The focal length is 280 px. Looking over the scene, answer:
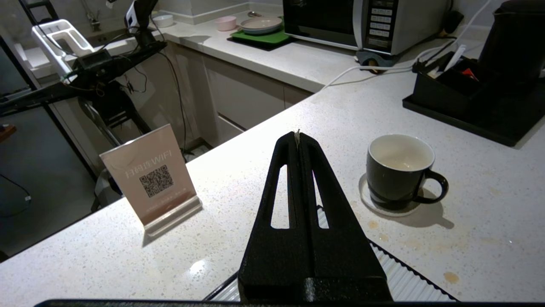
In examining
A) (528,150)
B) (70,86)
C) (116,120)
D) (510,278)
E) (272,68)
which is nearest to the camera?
(510,278)

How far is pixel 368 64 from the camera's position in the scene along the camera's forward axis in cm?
84.3

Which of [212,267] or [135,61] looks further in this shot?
[135,61]

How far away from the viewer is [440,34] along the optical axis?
100.4 cm

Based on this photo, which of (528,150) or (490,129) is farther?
(490,129)

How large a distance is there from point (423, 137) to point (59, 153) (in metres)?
1.73

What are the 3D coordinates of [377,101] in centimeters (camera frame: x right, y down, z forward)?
(26.7, -14.6, 71.0)

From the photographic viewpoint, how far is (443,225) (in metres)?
0.42

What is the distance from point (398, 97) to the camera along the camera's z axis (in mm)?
713

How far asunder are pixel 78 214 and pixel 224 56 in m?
1.34

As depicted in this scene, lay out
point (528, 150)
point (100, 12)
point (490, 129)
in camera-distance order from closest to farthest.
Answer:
point (528, 150)
point (490, 129)
point (100, 12)

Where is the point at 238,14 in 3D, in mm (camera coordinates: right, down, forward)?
(-204, -847, 1618)

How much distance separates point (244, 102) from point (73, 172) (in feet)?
3.63

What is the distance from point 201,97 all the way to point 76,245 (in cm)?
128.7

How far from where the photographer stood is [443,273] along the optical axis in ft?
1.19

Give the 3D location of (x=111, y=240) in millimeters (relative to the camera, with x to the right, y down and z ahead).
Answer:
(-262, 132, 447)

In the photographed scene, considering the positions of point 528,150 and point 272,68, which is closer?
point 528,150

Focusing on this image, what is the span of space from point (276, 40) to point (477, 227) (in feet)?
3.09

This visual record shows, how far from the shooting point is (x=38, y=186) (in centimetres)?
148.8

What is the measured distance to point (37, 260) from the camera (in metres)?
0.43

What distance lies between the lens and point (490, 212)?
1.390 feet

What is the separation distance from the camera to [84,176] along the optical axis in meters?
1.62

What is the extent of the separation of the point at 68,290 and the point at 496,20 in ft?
3.16
